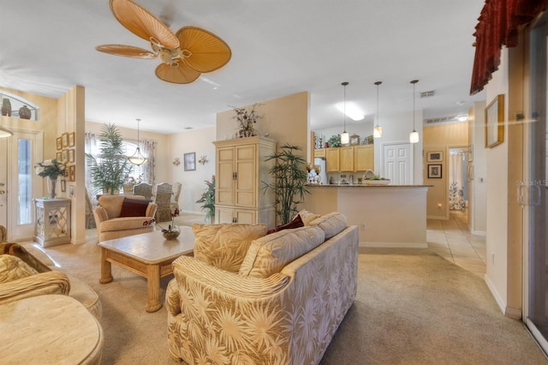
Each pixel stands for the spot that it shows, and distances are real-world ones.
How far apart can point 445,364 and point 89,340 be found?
190 cm

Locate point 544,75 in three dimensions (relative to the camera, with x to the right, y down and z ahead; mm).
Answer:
(1954, -771, 1742)

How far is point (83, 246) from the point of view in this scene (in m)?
3.97

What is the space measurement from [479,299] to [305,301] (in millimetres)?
2117

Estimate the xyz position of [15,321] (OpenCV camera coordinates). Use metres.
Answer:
(-0.80, 0.43, 0.74)

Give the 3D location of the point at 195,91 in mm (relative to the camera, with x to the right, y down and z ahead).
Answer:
(-1400, -1629, 4305)

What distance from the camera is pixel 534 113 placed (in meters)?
1.82

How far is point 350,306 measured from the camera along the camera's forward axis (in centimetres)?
209

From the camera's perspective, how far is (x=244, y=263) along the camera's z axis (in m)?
1.24

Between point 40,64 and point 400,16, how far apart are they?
4.48m

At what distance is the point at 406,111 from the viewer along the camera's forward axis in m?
5.48

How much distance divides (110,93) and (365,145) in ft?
18.8

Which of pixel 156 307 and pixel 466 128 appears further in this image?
pixel 466 128

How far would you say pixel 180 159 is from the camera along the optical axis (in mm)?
8047

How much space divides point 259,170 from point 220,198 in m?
1.04

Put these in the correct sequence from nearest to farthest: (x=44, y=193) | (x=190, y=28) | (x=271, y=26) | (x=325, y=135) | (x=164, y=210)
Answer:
(x=190, y=28) < (x=271, y=26) < (x=44, y=193) < (x=164, y=210) < (x=325, y=135)

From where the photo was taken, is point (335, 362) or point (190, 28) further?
point (190, 28)

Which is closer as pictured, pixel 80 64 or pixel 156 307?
pixel 156 307

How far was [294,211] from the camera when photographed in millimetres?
4402

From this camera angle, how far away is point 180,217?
278 inches

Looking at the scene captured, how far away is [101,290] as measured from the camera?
95.0 inches

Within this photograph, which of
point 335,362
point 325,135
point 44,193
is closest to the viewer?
point 335,362

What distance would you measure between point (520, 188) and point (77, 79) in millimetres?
5553
